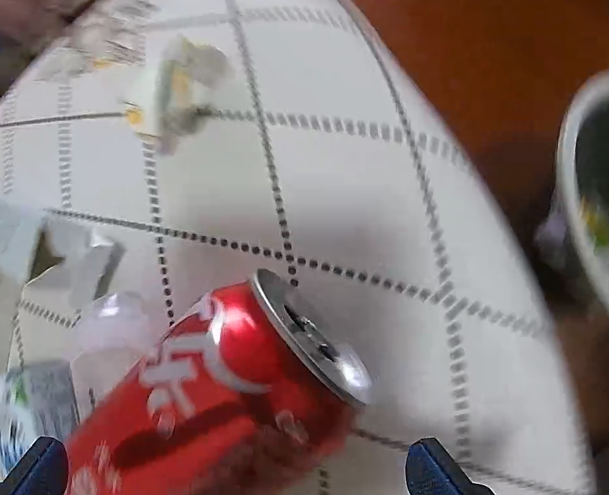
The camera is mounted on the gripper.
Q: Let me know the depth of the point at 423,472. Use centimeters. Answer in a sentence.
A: Relative to the camera, the point at 423,472 sits at a depth of 9.3 cm.
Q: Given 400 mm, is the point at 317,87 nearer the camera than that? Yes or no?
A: yes
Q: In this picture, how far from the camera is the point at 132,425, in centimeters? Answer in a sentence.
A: The distance from the camera to the point at 132,425 is 10.7 cm.
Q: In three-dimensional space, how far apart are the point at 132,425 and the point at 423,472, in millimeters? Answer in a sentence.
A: distance from the point at 132,425 to the point at 423,472 is roughly 88 mm
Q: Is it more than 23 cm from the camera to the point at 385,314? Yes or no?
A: no
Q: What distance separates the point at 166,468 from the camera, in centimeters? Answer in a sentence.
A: From the lens, the point at 166,468 is about 10.1 cm away.
